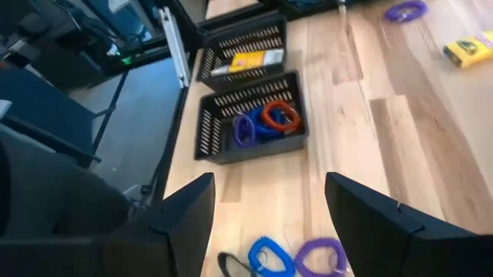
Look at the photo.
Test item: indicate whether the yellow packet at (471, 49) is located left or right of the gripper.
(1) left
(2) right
2
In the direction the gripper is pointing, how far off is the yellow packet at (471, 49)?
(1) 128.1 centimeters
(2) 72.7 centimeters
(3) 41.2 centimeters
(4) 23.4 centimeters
4
